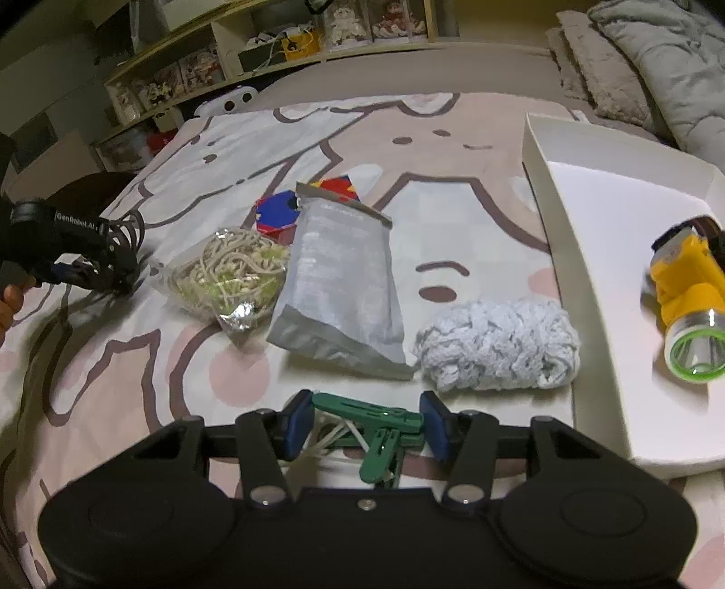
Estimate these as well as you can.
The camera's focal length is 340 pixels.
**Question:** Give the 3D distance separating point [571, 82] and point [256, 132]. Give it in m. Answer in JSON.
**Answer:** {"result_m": 0.646}

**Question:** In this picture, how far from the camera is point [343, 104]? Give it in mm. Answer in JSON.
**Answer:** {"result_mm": 447}

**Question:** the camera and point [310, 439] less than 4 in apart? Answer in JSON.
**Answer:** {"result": false}

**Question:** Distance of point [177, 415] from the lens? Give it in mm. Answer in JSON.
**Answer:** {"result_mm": 174}

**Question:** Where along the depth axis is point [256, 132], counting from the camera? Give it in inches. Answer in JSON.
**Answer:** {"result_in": 17.4}

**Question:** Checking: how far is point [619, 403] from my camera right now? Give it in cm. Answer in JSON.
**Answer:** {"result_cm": 10.0}

